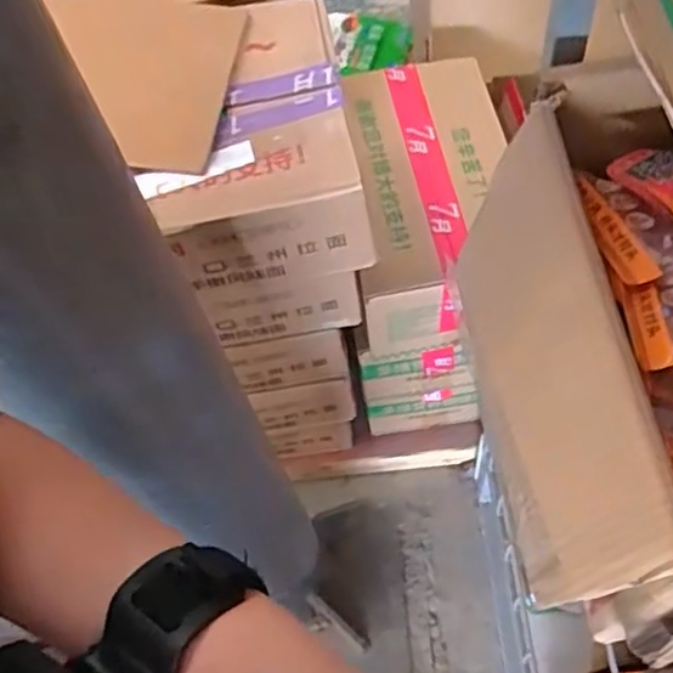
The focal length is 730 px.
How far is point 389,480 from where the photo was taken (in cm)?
133.4

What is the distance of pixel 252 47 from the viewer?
30.90 inches

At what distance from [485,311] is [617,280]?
0.113 meters

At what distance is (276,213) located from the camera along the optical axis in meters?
0.698

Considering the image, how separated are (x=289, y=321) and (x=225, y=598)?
2.190 feet

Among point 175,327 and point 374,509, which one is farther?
point 374,509

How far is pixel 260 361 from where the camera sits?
0.981 meters

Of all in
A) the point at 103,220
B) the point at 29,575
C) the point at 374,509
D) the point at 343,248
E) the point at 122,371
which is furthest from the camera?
the point at 374,509

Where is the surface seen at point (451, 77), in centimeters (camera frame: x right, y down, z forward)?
(16.8, -35.3, 106.1)

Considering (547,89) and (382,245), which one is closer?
(547,89)

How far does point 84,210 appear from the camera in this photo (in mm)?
419

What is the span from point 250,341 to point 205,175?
0.262 metres

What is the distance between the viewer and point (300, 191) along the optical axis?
27.38 inches

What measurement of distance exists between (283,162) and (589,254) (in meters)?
0.369

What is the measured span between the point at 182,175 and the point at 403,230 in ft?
1.000

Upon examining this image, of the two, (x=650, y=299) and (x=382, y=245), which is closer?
(x=650, y=299)

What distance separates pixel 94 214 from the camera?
16.82 inches

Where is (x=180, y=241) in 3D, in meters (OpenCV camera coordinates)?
(-0.136, -0.081, 0.712)

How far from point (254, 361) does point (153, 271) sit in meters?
0.487

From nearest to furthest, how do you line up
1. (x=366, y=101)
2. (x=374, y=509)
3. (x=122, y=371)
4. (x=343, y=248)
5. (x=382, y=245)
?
(x=122, y=371)
(x=343, y=248)
(x=382, y=245)
(x=366, y=101)
(x=374, y=509)

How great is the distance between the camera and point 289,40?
776 millimetres

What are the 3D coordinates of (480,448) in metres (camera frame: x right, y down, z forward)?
(0.260, 0.203, 1.258)

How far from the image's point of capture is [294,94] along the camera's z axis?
2.467 ft
